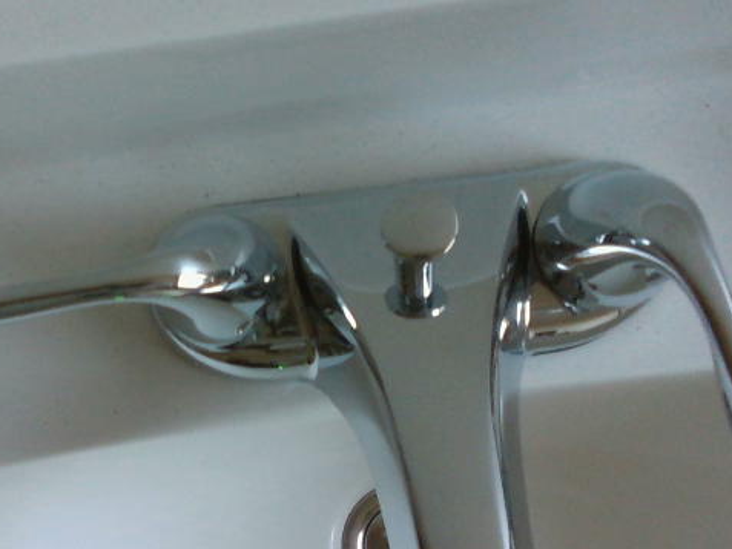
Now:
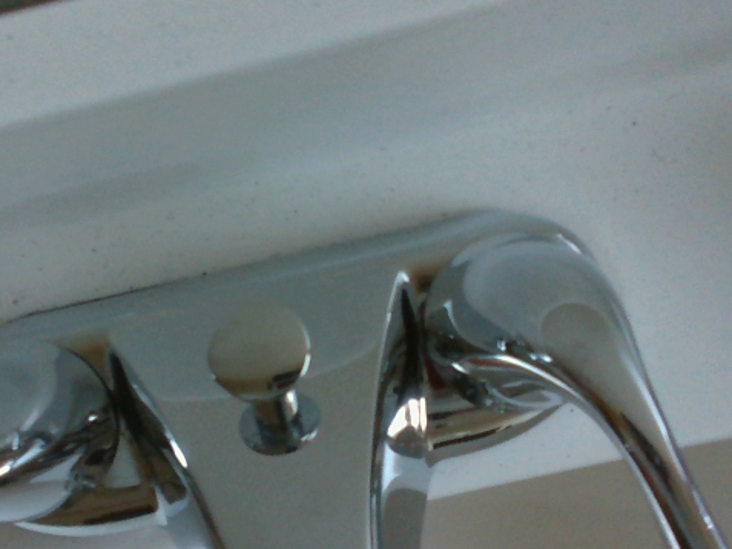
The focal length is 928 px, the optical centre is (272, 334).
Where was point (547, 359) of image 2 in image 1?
[645, 242]
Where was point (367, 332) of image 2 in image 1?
[493, 230]
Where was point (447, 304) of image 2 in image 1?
[554, 219]
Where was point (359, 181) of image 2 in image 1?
[487, 128]
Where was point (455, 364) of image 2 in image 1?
[558, 263]
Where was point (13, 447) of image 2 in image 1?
[231, 272]
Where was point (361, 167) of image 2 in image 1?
[489, 117]
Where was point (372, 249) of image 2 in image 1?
[495, 177]
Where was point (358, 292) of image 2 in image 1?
[486, 203]
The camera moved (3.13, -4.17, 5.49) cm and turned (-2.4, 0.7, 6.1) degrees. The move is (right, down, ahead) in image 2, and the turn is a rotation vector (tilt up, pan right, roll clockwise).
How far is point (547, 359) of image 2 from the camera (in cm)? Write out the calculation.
Same point in image 1: (645, 242)
Lens distortion: small
With the camera's turn undone = (645, 242) rotated by (2.4, -0.7, -6.1) degrees = (620, 165)
Disparity in y = 165 - 359 = -194 px
Pixels from centre = 165 - 334 = -169 px
Depth = (focal length * move down - pixels from centre * move ahead) / disparity = (928 * (-4.17) - (-169) * 5.49) / (-194) = (-3869.76 - (-927.81)) / (-194) = -2941.95 / (-194) = 15.2 cm
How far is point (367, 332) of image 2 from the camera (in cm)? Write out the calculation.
Same point in image 1: (493, 230)
Lens distortion: small
With the camera's turn undone = (493, 230) rotated by (2.4, -0.7, -6.1) degrees = (468, 168)
Disparity in y = 168 - 332 = -164 px
Pixels from centre = 168 - 334 = -166 px
Depth = (focal length * move down - pixels from centre * move ahead) / disparity = (928 * (-4.17) - (-166) * 5.49) / (-164) = (-3869.76 - (-911.34)) / (-164) = -2958.42 / (-164) = 18.0 cm
